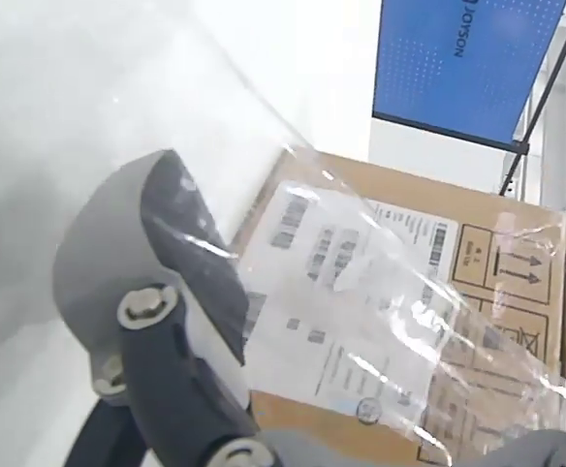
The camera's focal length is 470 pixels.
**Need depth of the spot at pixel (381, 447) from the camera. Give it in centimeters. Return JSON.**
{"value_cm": 18.7}

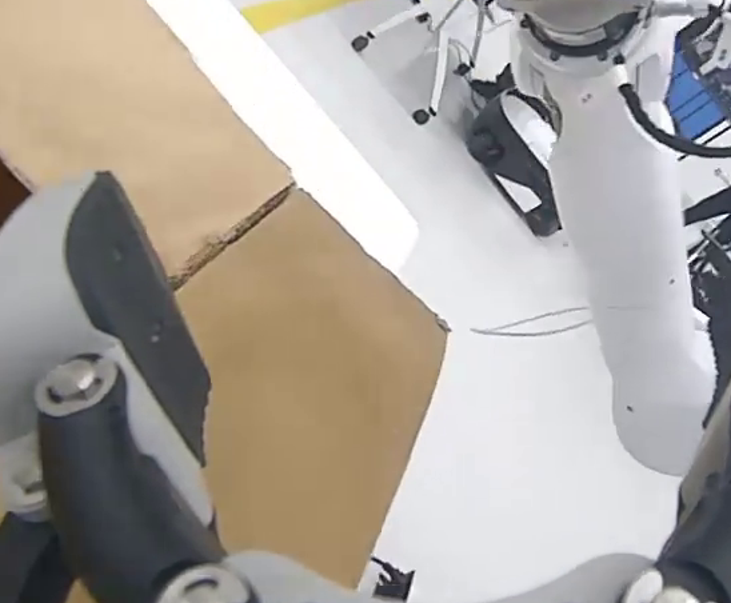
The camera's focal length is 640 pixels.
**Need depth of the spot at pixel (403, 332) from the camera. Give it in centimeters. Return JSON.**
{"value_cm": 34.4}

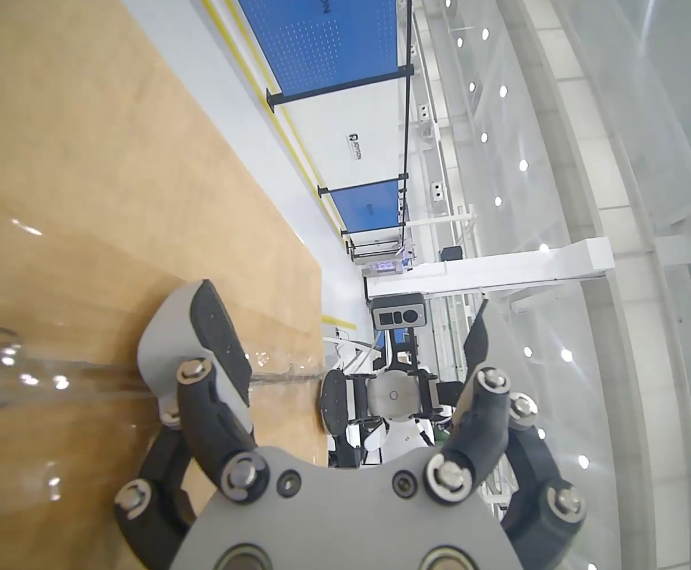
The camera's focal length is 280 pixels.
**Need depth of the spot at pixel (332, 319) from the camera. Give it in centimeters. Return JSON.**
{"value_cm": 359.5}

